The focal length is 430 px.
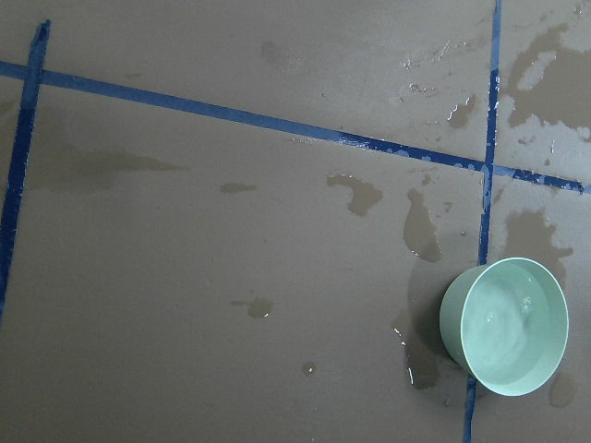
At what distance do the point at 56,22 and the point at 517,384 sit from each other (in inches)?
18.66

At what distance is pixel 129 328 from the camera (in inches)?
12.30

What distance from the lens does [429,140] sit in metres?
0.402

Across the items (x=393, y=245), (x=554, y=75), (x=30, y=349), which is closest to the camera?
(x=30, y=349)

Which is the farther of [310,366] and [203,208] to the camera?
[310,366]

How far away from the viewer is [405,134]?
0.394 metres

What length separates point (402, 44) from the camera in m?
0.396

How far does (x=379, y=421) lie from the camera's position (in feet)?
1.227

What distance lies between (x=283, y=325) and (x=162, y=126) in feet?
0.598

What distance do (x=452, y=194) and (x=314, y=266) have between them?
0.156 metres

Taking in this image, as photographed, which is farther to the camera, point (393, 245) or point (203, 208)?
point (393, 245)

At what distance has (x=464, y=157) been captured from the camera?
1.357ft

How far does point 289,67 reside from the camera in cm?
36.0

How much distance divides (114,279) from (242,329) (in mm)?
102

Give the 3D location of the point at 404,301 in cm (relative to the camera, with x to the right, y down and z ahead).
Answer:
(9.7, 7.0, 38.6)

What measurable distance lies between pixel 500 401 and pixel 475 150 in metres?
0.245

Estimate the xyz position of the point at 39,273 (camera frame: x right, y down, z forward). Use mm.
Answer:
(-177, 34, 295)

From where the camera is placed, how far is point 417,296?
39.1cm

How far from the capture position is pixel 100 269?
30.8 cm

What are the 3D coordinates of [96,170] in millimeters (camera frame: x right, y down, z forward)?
(-144, -39, 309)

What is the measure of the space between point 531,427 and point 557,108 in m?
0.331

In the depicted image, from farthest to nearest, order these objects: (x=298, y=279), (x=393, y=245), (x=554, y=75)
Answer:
(x=554, y=75) → (x=393, y=245) → (x=298, y=279)

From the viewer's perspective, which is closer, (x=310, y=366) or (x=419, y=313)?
(x=310, y=366)
